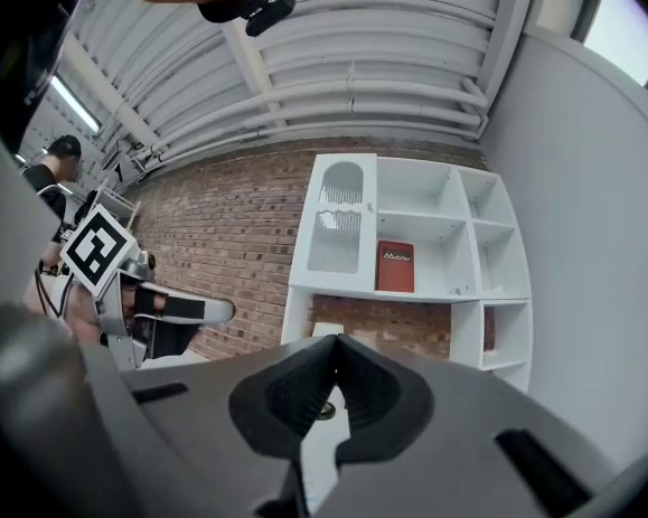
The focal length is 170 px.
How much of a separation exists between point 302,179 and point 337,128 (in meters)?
0.60

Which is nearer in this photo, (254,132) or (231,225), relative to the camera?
(231,225)

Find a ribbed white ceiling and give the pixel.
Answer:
(346, 79)

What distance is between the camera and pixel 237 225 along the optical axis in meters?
1.17

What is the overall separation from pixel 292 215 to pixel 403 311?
88.9 cm

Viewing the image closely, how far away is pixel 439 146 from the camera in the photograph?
1.08 metres

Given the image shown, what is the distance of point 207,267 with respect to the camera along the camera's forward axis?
3.662ft

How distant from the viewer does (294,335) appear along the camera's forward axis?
65.7 centimetres

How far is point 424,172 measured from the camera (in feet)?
2.41

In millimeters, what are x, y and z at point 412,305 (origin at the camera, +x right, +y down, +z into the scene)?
(455, 248, 792)

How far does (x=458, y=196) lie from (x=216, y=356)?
1.63 m

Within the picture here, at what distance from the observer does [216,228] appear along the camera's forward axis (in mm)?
1209

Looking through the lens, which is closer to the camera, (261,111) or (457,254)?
(457,254)

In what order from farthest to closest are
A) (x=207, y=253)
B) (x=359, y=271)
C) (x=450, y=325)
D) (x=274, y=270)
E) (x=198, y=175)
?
(x=198, y=175), (x=207, y=253), (x=274, y=270), (x=450, y=325), (x=359, y=271)

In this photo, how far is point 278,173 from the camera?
126.1cm

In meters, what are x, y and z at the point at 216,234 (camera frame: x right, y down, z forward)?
(-0.832, -0.184, 1.191)

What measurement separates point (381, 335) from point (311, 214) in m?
0.67

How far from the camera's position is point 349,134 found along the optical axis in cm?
126.5
